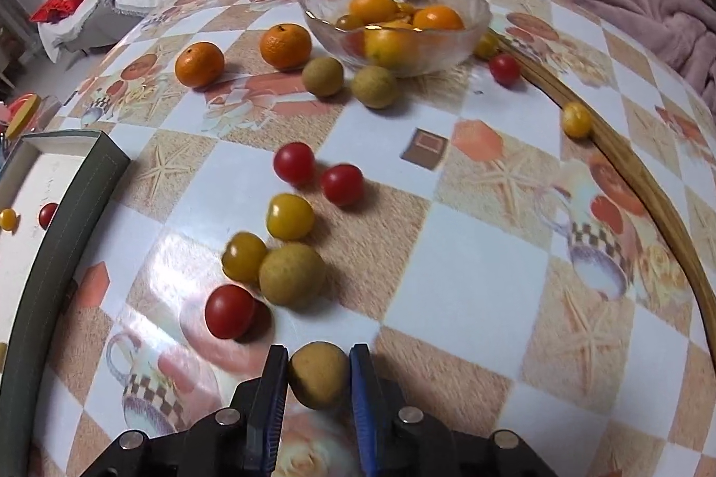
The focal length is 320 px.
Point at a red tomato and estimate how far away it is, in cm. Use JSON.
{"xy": [230, 305], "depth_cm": 13.1}
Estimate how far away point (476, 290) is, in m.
0.130
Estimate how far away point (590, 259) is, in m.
0.121
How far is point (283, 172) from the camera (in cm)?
15.2
